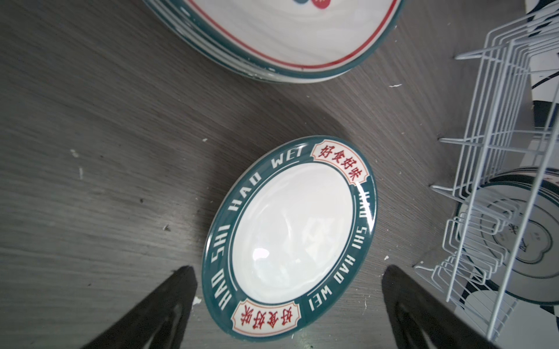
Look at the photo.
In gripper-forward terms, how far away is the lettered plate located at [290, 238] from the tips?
6.6 cm
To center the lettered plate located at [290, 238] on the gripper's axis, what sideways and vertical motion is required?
right 0.5 cm, down 4.2 cm
